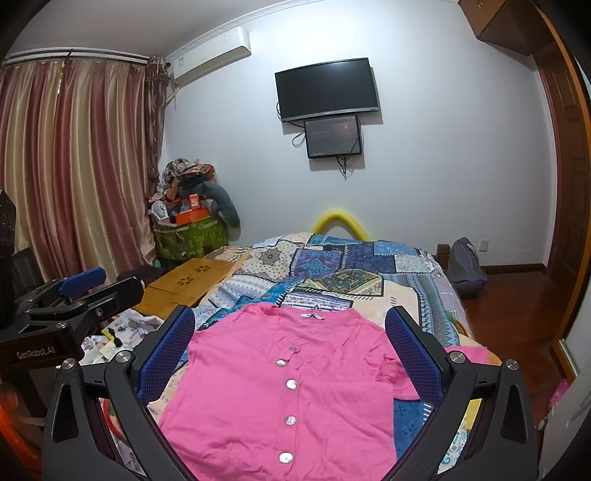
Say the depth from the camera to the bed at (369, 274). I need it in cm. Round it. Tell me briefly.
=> Close to 65 cm.
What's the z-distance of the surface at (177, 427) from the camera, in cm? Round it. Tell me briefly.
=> Approximately 21 cm.
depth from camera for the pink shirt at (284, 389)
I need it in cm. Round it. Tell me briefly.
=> About 28 cm.
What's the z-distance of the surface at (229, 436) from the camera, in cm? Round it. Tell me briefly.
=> Somewhere near 20 cm.
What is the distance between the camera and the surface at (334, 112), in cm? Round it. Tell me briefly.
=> 140 cm or so.
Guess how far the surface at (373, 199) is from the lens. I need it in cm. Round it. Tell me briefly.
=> Depth: 160 cm.
